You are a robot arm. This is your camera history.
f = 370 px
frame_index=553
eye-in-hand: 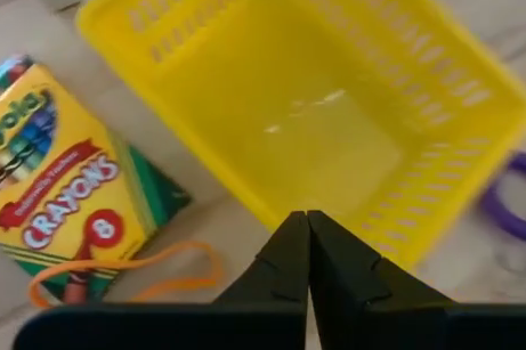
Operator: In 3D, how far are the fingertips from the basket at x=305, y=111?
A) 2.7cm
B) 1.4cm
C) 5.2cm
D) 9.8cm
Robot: D
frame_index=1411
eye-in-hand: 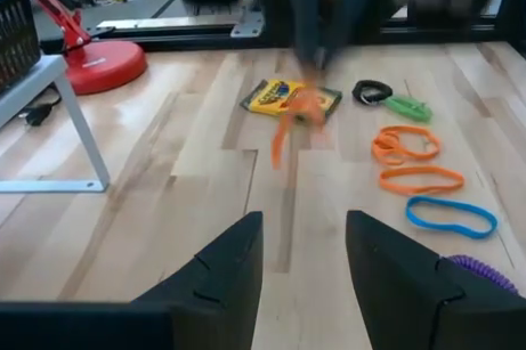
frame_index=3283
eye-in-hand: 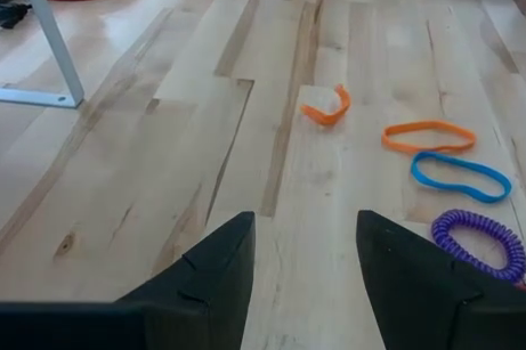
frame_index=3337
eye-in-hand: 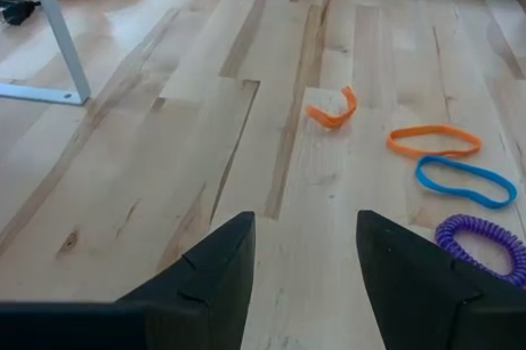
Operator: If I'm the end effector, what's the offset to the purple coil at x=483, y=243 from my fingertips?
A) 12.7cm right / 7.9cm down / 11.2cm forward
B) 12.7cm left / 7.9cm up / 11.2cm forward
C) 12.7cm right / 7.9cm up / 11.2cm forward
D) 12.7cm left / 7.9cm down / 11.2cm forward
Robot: A
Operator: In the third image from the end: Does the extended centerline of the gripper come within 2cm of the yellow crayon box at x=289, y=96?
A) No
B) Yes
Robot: A
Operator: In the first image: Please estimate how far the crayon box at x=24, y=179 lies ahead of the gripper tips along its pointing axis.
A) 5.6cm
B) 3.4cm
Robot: A
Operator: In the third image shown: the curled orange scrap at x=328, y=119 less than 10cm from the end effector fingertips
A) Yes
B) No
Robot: B
